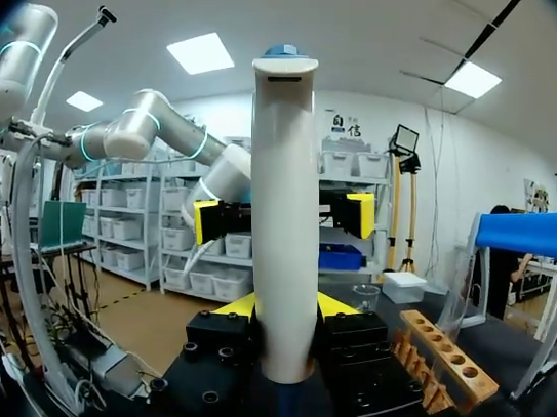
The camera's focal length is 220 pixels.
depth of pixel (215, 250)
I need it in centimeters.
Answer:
211.4 cm
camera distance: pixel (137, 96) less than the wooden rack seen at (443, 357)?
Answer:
no
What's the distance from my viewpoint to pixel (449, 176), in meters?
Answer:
2.174 m
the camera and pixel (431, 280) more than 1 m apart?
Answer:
no
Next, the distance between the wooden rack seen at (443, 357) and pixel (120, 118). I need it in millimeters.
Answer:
778 mm
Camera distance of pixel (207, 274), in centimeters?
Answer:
205.8 cm
